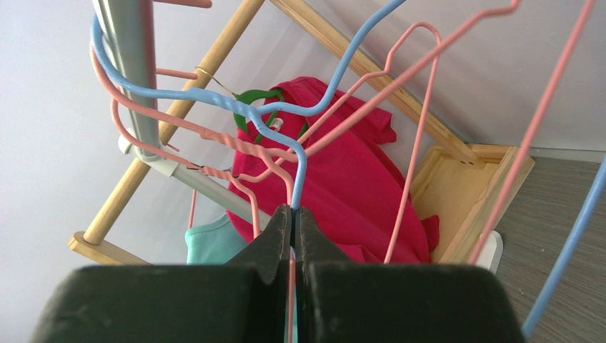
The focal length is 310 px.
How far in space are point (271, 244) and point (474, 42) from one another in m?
0.495

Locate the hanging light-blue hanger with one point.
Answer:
(214, 96)

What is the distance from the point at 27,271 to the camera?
2.043ft

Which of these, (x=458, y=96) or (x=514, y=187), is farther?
(x=458, y=96)

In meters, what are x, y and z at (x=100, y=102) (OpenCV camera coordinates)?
(-0.387, -0.142, 0.597)

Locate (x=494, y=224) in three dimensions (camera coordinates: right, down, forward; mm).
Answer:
(341, 86, 536)

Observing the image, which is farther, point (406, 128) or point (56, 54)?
point (406, 128)

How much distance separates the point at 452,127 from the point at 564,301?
409mm

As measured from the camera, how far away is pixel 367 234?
0.514m

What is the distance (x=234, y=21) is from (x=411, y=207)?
46.7 cm

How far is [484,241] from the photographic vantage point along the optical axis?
526 millimetres

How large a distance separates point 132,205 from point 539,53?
29.16 inches

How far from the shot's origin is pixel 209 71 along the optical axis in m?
0.495

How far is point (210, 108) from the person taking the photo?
0.638 m

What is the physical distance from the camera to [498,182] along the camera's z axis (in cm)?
54.2

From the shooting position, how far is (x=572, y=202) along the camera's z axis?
1.526 ft

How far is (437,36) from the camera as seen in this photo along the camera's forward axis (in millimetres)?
455

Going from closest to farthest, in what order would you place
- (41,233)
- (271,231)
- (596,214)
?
1. (271,231)
2. (596,214)
3. (41,233)
